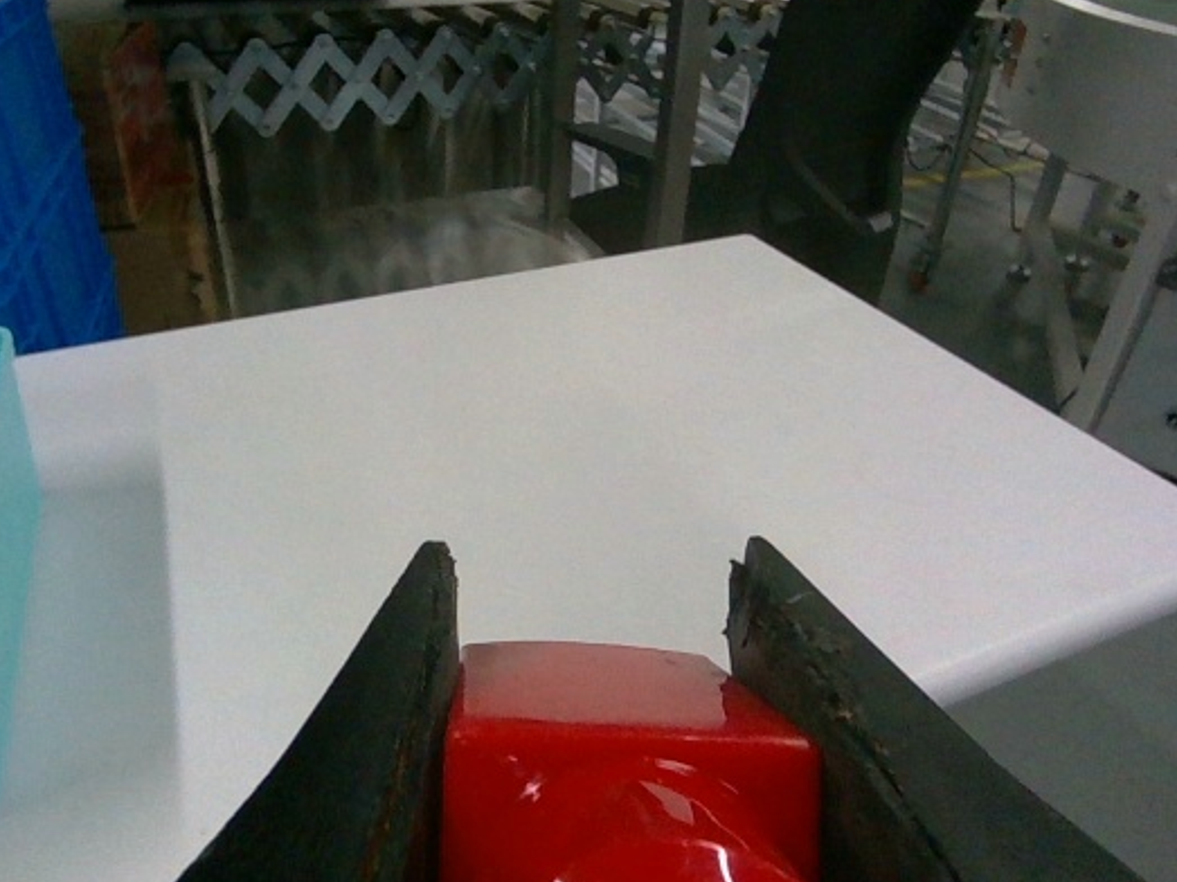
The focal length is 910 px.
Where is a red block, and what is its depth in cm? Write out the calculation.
Position in the image: (631, 779)
Edge pixels: (444, 771), (820, 771)
Size in pixels = 820 - 444 = 376 px
Actual size: about 3.2 cm
Distance = focal length * actual size / size in pixels = 910 * 3.2 / 376 = 7.7 cm
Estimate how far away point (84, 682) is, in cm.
41.2
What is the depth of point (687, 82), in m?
1.14
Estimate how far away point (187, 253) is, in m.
1.15
